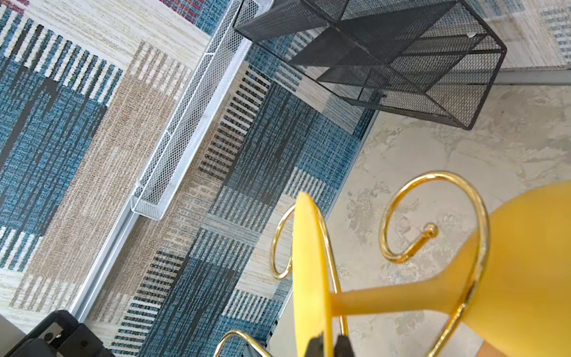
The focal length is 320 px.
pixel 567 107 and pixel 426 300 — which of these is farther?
pixel 567 107

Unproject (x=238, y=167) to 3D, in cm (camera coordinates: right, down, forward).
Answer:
(-10.3, -2.4, 77.0)

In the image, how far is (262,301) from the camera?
871mm

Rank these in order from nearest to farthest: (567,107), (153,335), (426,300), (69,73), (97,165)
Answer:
(426,300), (567,107), (69,73), (97,165), (153,335)

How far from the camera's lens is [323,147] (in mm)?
831

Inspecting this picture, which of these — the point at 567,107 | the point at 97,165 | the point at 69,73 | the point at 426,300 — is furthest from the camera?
the point at 97,165

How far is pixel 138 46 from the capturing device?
0.649m

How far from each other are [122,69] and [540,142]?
71.5 centimetres

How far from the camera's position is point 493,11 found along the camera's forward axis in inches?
16.82

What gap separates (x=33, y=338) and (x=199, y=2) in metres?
0.586

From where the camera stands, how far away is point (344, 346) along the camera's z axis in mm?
87

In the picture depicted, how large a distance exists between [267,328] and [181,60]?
2.166 ft

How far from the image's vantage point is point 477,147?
1.626 feet

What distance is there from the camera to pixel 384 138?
0.709 metres

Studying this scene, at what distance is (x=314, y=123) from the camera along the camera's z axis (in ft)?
2.645

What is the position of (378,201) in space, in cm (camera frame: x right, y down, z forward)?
(19.5, 4.5, 65.2)

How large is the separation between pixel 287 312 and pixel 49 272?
483 millimetres

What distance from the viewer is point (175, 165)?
63.3 cm

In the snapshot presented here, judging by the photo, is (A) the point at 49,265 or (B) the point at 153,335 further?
(B) the point at 153,335

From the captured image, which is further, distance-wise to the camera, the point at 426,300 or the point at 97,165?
the point at 97,165

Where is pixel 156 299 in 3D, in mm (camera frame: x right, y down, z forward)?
(-282, 253, 774)

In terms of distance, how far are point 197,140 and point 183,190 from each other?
0.156 m

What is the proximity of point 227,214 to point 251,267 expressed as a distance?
149 millimetres
